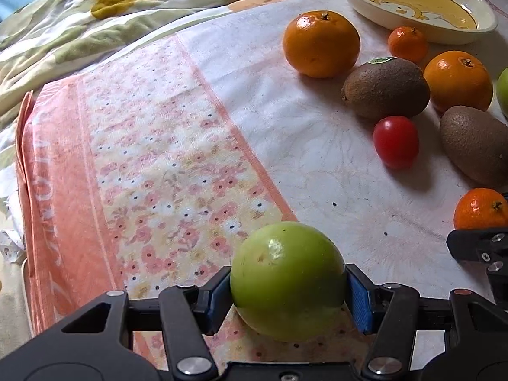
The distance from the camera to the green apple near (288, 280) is 12 centimeters.
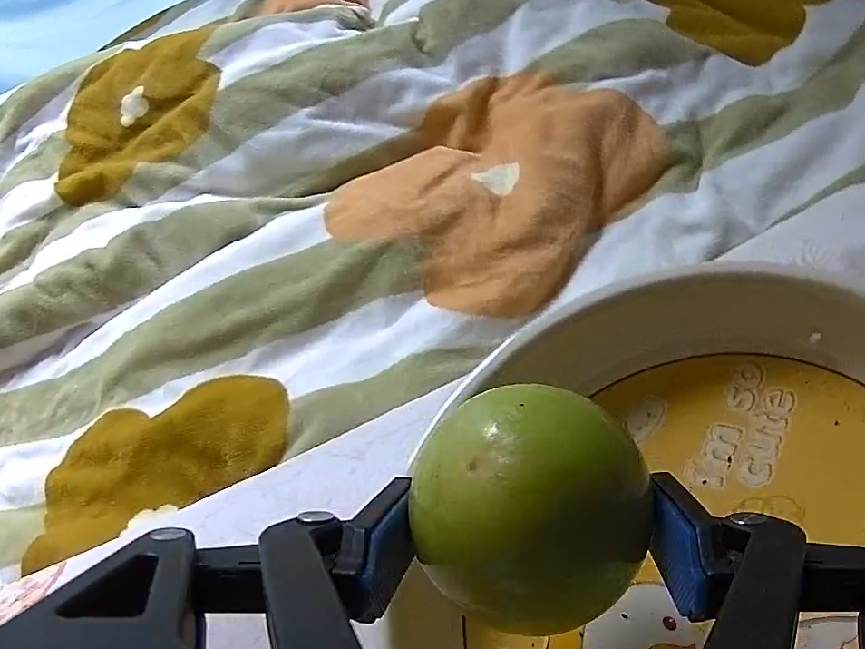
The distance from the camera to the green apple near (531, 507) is 12 centimeters.
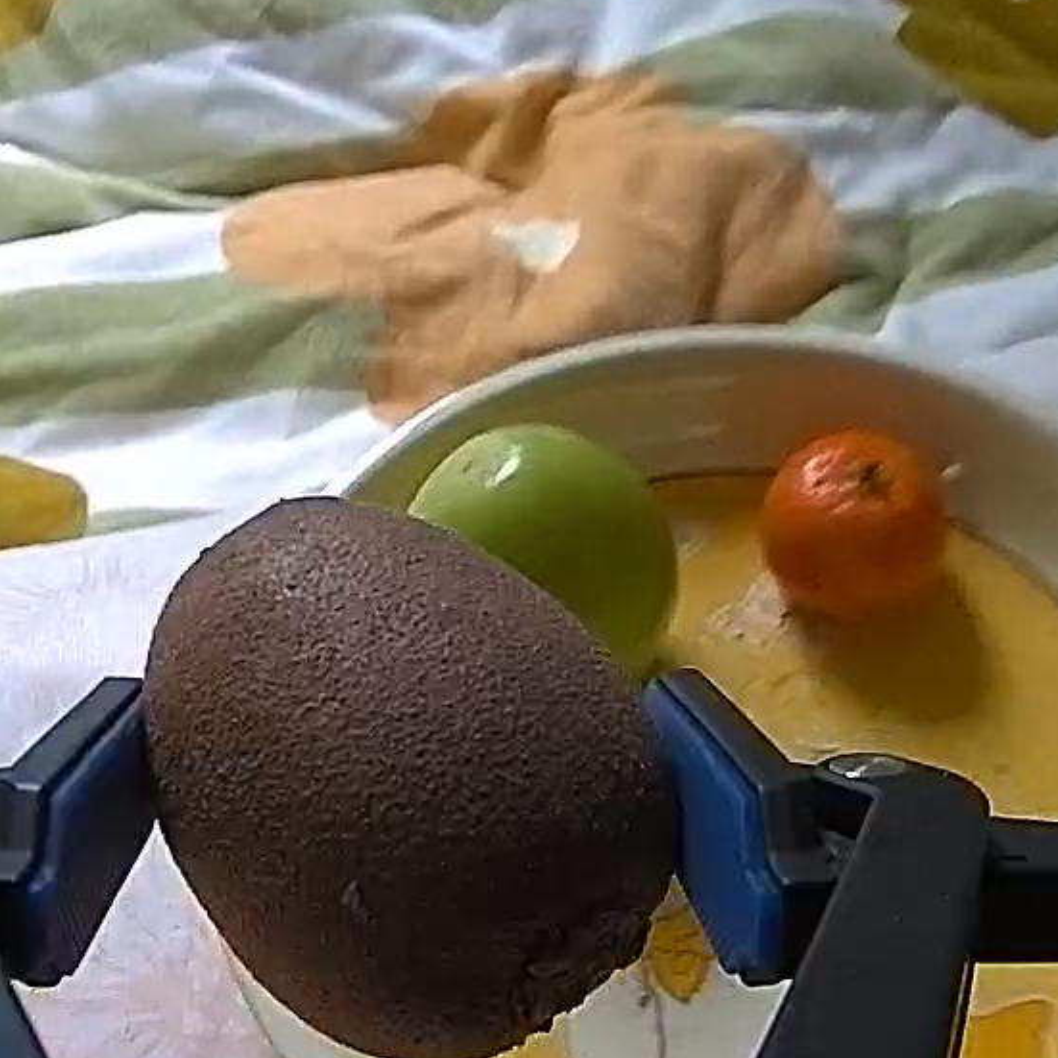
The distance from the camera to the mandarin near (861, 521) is 27 centimeters.
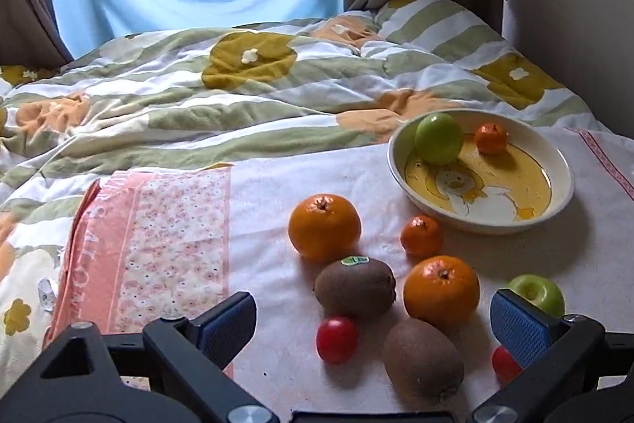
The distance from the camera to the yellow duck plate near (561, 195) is 40 centimeters.
